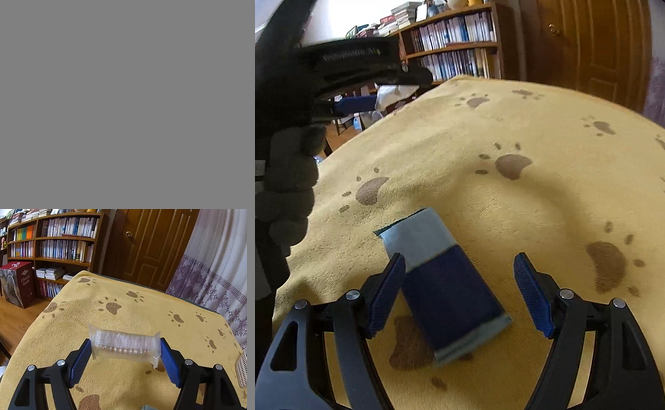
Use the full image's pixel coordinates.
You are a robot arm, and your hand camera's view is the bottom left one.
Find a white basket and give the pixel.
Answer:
(244, 372)

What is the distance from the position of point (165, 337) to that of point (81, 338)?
0.673 ft

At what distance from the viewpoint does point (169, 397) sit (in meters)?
0.155

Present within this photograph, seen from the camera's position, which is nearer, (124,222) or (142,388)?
(142,388)

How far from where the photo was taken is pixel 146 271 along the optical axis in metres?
1.257

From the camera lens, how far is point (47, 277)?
1.128 metres

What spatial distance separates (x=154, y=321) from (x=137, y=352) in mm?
223

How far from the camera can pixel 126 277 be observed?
1.332 m

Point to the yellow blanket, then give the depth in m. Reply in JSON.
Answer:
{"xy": [107, 317], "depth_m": 0.270}

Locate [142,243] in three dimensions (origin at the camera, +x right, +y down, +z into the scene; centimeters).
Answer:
(20.6, -71.8, 107.1)

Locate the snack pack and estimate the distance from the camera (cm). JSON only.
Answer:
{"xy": [125, 345], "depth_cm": 10.9}

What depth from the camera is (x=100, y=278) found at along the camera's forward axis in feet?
1.366

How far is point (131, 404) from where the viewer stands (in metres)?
0.137

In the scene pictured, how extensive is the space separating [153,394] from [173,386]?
0.050 meters

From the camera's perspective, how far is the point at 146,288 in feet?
1.477

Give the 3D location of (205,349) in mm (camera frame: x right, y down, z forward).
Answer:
(260, 127, 273)

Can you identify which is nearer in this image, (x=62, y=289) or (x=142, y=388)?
(x=142, y=388)

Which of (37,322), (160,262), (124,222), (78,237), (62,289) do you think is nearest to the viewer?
(37,322)

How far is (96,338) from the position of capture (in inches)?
4.40

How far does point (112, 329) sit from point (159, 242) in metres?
1.187
